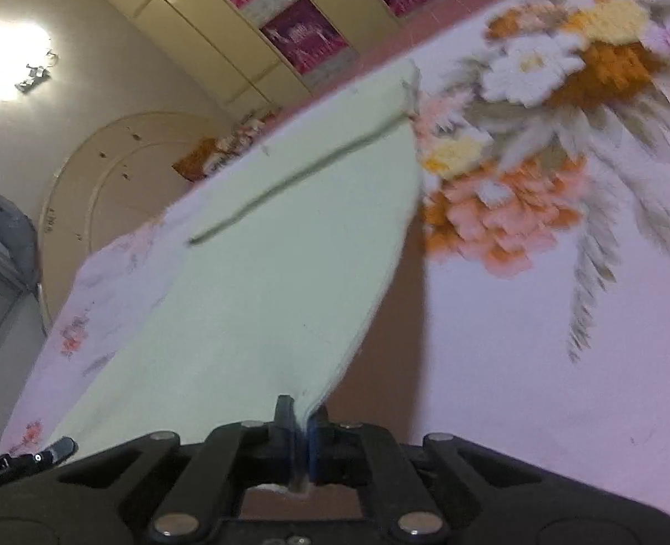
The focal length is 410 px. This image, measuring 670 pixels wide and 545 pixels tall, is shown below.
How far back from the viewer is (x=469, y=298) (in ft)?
0.726

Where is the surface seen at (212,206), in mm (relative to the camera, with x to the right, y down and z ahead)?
(-198, -111, 647)

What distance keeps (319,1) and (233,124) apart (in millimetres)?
1075

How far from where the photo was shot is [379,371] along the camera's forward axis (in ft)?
0.743

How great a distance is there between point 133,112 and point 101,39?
626mm

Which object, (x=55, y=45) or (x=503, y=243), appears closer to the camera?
(x=503, y=243)

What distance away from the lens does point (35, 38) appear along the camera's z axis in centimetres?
145.4

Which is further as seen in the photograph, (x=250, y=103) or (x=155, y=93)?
(x=250, y=103)

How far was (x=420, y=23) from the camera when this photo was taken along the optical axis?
1.712m

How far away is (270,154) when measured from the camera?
2.044 ft

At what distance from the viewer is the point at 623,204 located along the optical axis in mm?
184

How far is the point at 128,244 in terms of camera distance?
83.9 cm

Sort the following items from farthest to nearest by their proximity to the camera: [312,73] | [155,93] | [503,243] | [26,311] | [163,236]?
[312,73] → [155,93] → [26,311] → [163,236] → [503,243]

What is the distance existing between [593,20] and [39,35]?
7.716ft

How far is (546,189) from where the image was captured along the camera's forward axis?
231 millimetres

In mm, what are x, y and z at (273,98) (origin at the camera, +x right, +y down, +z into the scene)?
(-408, -1229, 2690)

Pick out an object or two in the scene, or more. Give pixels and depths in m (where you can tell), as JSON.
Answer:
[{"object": "sweater", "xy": [266, 276]}, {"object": "floral sheet", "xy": [616, 292], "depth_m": 0.161}, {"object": "closed wardrobe", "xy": [289, 3], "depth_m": 2.219}]

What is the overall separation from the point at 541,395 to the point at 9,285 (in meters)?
1.692
